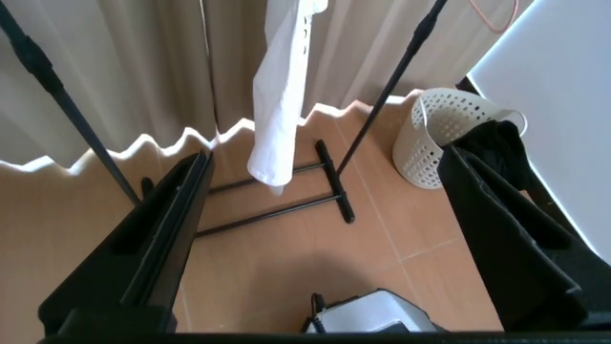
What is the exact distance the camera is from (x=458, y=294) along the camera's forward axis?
121.3cm

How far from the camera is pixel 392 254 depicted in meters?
1.260

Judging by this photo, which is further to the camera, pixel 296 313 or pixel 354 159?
pixel 354 159

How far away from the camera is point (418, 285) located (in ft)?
3.973

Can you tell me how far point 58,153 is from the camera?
3.588 feet

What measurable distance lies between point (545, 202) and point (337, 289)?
1.065 meters

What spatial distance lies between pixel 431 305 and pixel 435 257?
0.194 metres

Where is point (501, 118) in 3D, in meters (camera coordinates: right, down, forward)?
(0.810, -0.222, 1.250)

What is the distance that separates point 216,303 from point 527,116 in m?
1.548

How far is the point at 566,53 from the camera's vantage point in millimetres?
1205

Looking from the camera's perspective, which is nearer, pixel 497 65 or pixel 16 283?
pixel 16 283

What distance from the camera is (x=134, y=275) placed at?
0.118 m

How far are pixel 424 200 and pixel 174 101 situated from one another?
3.688 ft

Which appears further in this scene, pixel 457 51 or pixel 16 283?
pixel 457 51

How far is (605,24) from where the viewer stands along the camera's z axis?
108.1cm

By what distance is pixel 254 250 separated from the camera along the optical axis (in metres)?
1.189

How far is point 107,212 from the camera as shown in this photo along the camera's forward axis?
45.03 inches

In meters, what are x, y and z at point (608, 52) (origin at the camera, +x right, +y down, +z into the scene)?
(1.083, -0.426, 1.090)

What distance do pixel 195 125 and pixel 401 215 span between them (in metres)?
0.954

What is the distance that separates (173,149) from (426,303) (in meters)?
1.183

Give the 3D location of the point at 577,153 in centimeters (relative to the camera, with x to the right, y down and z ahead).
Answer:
(112.3, -7.8, 125.3)
